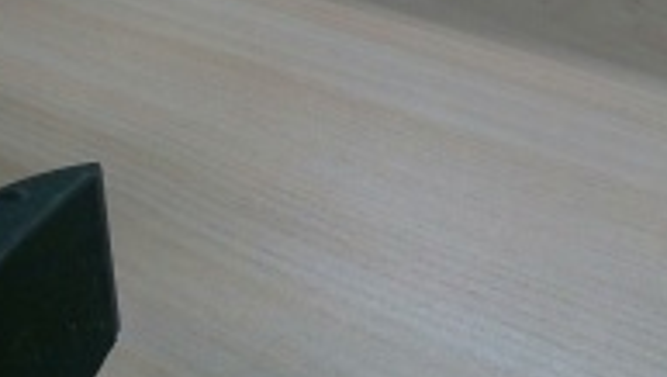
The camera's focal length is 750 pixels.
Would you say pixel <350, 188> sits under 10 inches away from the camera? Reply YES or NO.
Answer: YES.
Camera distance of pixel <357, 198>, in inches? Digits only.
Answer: 8.4
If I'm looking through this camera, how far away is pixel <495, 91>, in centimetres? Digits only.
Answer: 23.7
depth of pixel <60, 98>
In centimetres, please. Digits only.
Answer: 26.1
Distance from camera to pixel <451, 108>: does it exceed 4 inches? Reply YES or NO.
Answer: YES.
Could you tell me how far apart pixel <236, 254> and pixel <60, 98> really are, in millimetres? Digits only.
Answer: 98
